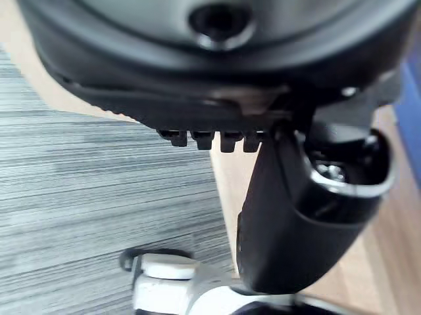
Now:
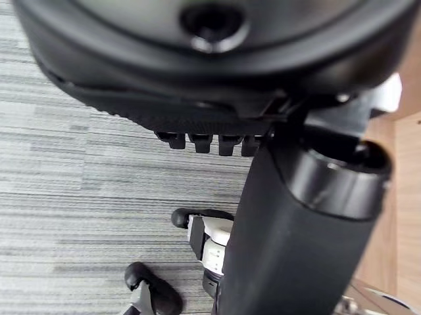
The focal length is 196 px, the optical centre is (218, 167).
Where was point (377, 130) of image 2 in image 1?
hidden
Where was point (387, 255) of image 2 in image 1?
hidden
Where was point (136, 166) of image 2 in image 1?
[56, 227]
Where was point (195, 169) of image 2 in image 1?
[130, 212]
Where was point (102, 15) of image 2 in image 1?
moved
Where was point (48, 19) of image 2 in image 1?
moved
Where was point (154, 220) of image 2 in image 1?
[92, 282]
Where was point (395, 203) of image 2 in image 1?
hidden
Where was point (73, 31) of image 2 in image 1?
moved
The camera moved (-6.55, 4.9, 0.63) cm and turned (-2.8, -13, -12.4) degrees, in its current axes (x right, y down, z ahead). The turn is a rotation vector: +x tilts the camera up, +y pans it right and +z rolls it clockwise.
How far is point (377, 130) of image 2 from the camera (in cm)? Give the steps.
In image 1: hidden, so can't triangulate
Estimated depth ≈ 58.3 cm
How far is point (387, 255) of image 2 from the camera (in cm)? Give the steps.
In image 1: hidden, so can't triangulate
Estimated depth ≈ 55.0 cm
